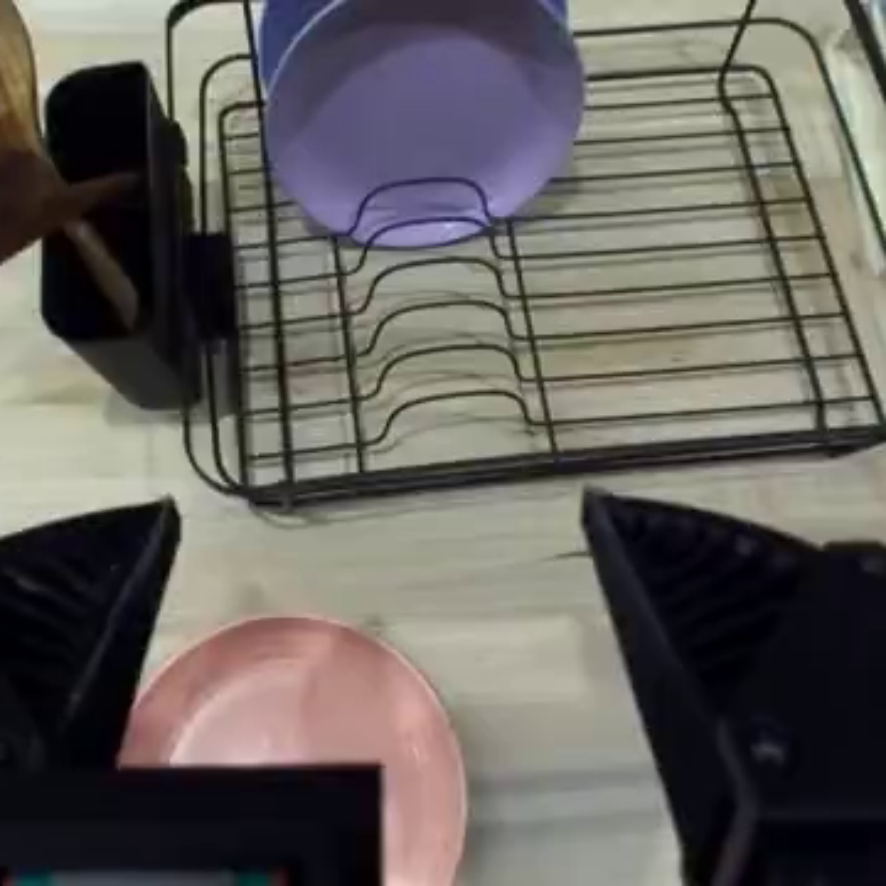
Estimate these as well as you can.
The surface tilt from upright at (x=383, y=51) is 13 deg.
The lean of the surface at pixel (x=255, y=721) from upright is 88 deg.
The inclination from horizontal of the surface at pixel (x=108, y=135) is 84 deg.
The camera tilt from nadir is 20 deg.
